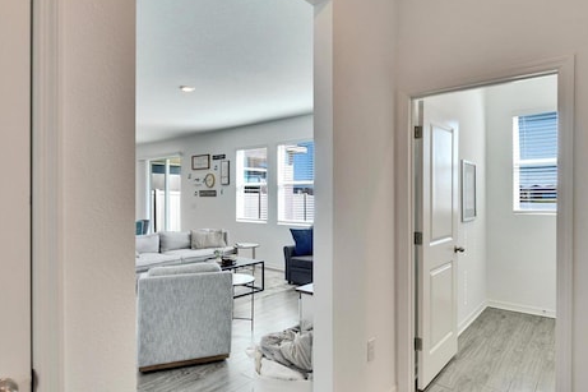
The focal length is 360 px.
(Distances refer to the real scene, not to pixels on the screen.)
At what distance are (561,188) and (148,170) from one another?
8.79 m

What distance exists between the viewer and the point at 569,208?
1.80m

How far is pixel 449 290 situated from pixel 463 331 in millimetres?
1012

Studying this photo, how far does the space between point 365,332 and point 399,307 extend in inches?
16.4

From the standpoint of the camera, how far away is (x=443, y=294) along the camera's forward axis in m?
2.67

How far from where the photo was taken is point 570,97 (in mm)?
1798

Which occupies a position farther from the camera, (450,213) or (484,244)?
(484,244)

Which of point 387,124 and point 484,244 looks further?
point 484,244

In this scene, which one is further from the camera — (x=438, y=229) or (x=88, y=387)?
(x=438, y=229)

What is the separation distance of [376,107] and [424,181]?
62 cm

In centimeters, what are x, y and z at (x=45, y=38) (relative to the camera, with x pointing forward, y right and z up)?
(85, -58, 37)

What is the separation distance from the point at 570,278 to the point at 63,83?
7.47 ft

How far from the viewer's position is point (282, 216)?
21.1 feet

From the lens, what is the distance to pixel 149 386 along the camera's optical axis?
8.25 ft

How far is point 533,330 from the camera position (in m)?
3.46

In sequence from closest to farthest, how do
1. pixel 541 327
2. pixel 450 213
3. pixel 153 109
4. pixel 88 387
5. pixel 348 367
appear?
pixel 88 387 → pixel 348 367 → pixel 450 213 → pixel 541 327 → pixel 153 109

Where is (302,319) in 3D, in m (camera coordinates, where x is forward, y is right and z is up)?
(2.49, 0.06, -0.86)

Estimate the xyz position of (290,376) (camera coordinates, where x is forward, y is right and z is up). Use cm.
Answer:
(202, -2, -101)

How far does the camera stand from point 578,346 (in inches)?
70.5

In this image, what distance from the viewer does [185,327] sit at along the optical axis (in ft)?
8.96

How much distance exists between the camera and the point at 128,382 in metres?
0.98

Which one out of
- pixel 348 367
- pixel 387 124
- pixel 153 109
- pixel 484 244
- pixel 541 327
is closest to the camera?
pixel 348 367

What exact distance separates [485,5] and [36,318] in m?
2.54
